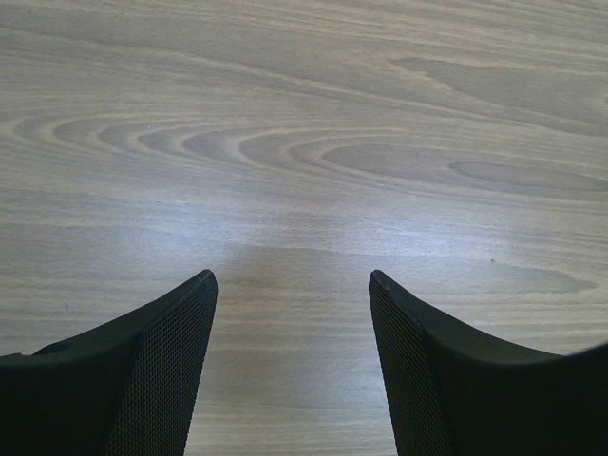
Pixel (200, 144) is at a depth of 24.2 centimeters.
Between pixel (536, 23) and pixel (117, 233), the lens is nearest to pixel (117, 233).
The camera is separated from pixel (404, 137) by 26.7 centimeters.
Pixel (445, 95) sits 27.5 centimeters from the camera.
The range from the camera to pixel (261, 332) is 24.1 centimeters.
